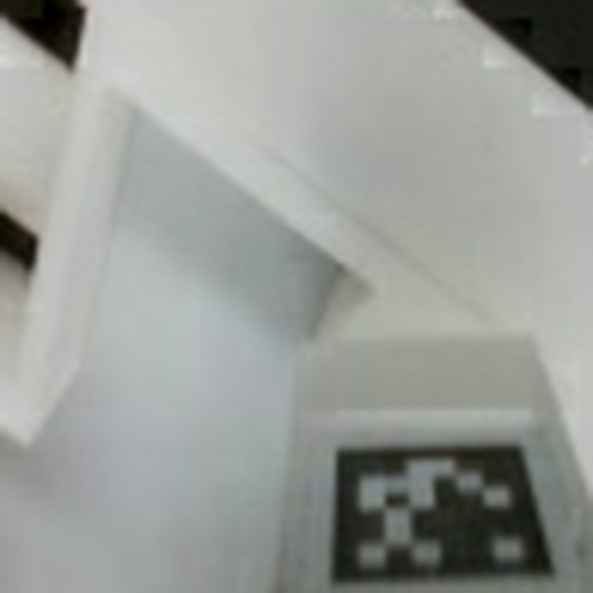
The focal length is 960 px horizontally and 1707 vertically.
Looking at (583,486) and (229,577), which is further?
(229,577)

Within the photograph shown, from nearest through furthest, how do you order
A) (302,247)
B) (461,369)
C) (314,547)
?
(314,547) < (461,369) < (302,247)

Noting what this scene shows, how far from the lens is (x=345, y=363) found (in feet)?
0.38

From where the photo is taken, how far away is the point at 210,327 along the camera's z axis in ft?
0.53

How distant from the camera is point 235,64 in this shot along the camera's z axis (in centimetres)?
13.1

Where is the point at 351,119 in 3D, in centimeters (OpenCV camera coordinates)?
(0.7, -1.3, 13.1)

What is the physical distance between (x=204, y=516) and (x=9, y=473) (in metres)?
0.03

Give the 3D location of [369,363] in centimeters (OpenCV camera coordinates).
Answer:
(0.9, 0.5, 11.7)

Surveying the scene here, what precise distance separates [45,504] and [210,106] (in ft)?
0.19

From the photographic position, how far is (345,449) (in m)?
0.10

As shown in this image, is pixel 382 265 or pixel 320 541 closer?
pixel 320 541

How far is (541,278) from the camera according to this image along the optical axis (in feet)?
0.43

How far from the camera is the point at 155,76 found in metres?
0.13

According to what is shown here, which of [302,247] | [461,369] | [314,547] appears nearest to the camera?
[314,547]

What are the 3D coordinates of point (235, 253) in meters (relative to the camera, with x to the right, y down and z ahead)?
(-0.010, -0.004, 0.160)

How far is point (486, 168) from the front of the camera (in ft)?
0.43

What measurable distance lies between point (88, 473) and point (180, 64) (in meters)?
0.05

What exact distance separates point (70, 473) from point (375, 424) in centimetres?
7.9

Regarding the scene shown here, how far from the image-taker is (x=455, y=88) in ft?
0.42

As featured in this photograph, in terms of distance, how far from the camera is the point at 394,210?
0.432 ft

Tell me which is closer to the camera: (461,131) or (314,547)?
(314,547)
